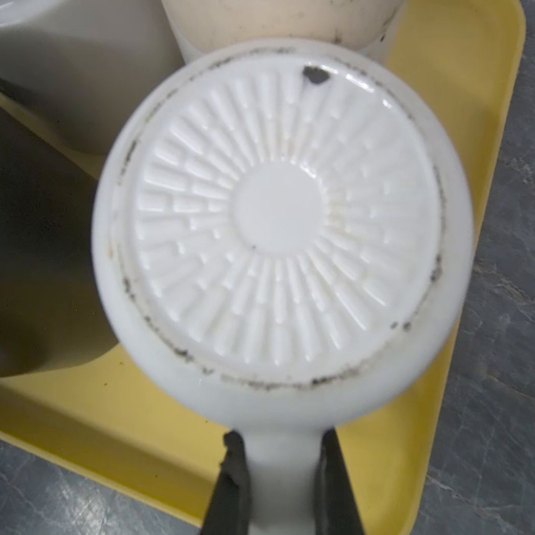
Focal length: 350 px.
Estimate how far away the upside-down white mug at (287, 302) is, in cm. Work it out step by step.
Physical size ≈ 8.2 cm
Endpoints: (96, 193), (417, 377)
Size in the image = √((417 − 96)² + (377 − 193)²) = 370 px
Depth = focal length × physical size ÷ size in the image = 350 × 8.2 ÷ 370 = 7.8 cm
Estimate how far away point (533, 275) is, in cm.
16.2
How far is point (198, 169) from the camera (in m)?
0.083
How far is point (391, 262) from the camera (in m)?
0.077
